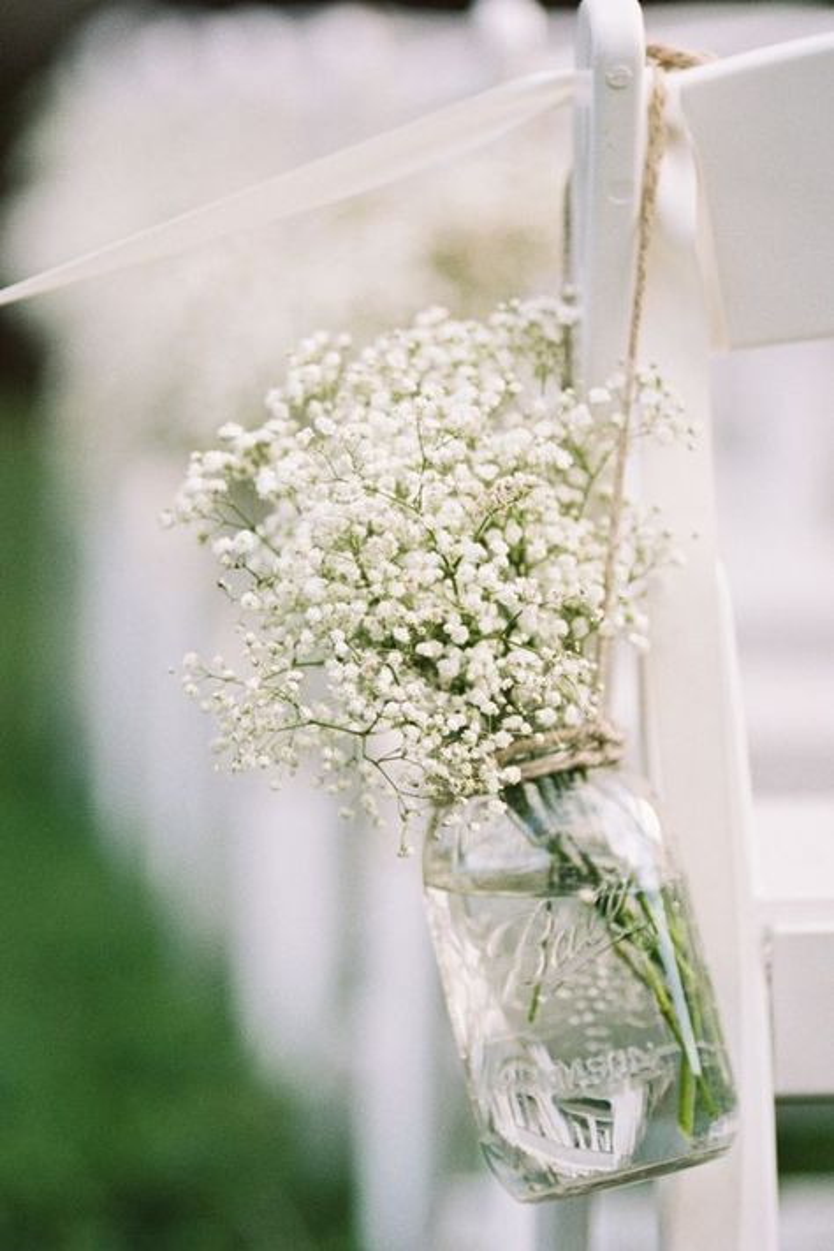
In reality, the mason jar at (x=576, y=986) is 0.096 m wide.
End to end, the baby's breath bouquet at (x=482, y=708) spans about 0.321 m.
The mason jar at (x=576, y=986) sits 0.911 m from the camera.
